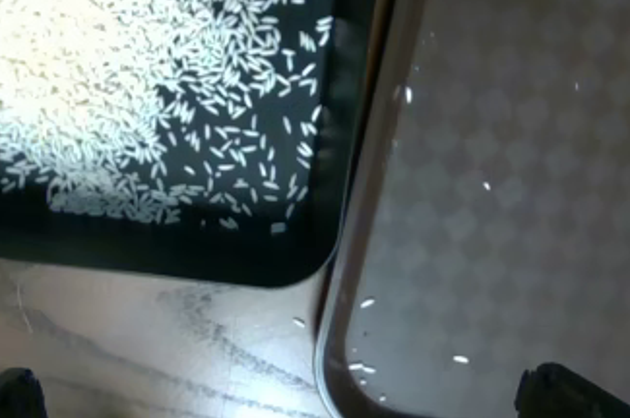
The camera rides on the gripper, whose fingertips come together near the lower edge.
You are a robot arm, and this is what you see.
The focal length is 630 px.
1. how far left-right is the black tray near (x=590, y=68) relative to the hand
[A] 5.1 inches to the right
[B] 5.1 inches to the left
[A] 5.1 inches to the right
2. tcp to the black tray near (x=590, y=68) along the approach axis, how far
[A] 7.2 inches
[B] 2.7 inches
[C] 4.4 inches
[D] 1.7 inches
[A] 7.2 inches
